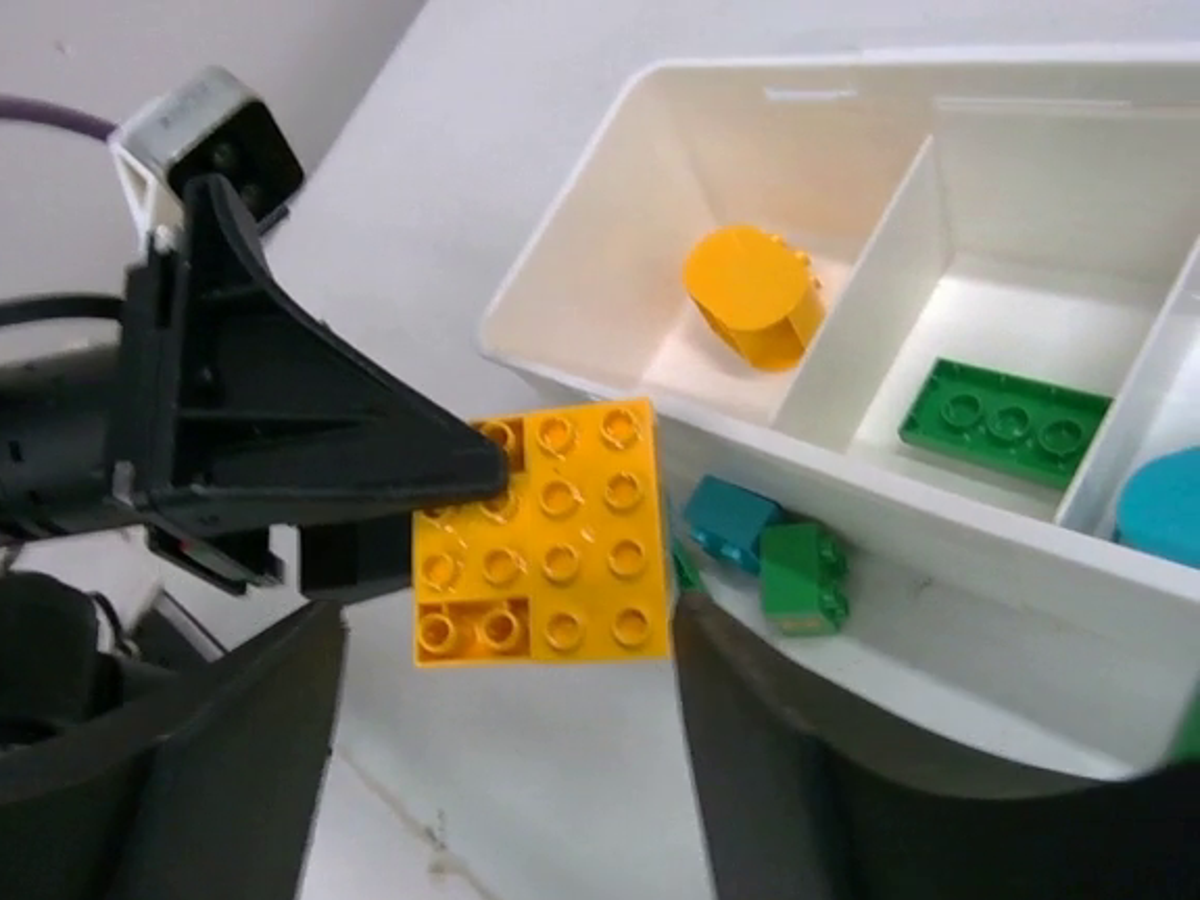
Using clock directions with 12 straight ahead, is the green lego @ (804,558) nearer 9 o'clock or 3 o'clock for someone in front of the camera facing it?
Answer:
9 o'clock
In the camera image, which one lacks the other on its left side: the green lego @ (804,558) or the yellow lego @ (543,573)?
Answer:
The yellow lego
